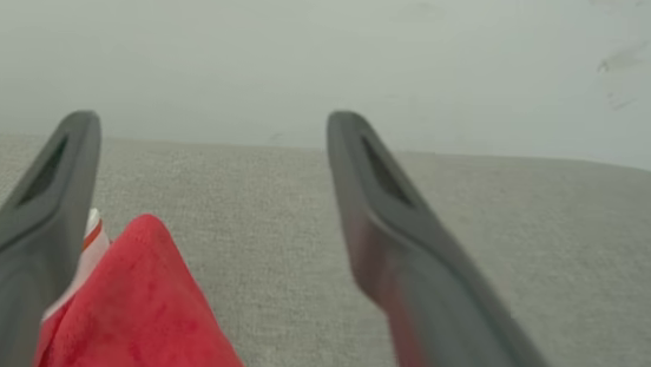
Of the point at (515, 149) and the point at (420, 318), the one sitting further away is the point at (515, 149).
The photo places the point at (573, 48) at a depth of 63.8 centimetres.
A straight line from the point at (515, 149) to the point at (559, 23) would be 14.6 centimetres long.
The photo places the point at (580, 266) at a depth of 37.6 centimetres.
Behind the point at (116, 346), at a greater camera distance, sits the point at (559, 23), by 40.2 centimetres.
